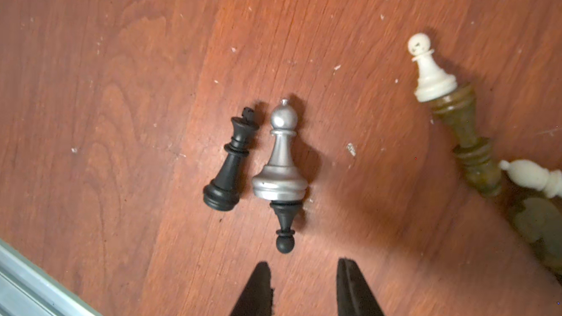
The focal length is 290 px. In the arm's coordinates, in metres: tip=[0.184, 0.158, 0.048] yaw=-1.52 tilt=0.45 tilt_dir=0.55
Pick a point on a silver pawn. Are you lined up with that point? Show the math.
Silver pawn: at (281, 185)
Spot straight below the gripper: (331, 225)
Error right in the image ≈ -0.020 m
Error up in the image ≈ 0.021 m
Image right, in the arm's axes = (cos(yaw), sin(yaw)) = (cos(-1.52), sin(-1.52)) = (0.051, -0.999)
Image up, in the arm's axes = (-sin(yaw), cos(yaw)) = (0.999, 0.051)
Move = error right × image right + error up × image up = -0.020 × (0.051, -0.999) + 0.021 × (0.999, 0.051) = (0.020, 0.021) m
Target = tip + move = (0.184, 0.158) + (0.020, 0.021) = (0.204, 0.179) m
Distance to move = √(0.020² + 0.021²) = 0.029 m
Lined up (within 0.02 m)? 0.029 ≥ 0.02, so no
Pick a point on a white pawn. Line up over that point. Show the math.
White pawn: at (436, 83)
Spot straight below the gripper: (331, 225)
Error right in the image ≈ 0.041 m
Error up in the image ≈ 0.062 m
Image right, in the arm's axes = (cos(yaw), sin(yaw)) = (cos(-1.52), sin(-1.52)) = (0.051, -0.999)
Image up, in the arm's axes = (-sin(yaw), cos(yaw)) = (0.999, 0.051)
Move = error right × image right + error up × image up = 0.041 × (0.051, -0.999) + 0.062 × (0.999, 0.051) = (0.064, -0.038) m
Target = tip + move = (0.184, 0.158) + (0.064, -0.038) = (0.248, 0.120) m
Distance to move = √(0.064² + (-0.038)²) = 0.074 m
Lined up before the move (within 0.02 m)? 0.074 ≥ 0.02, so no
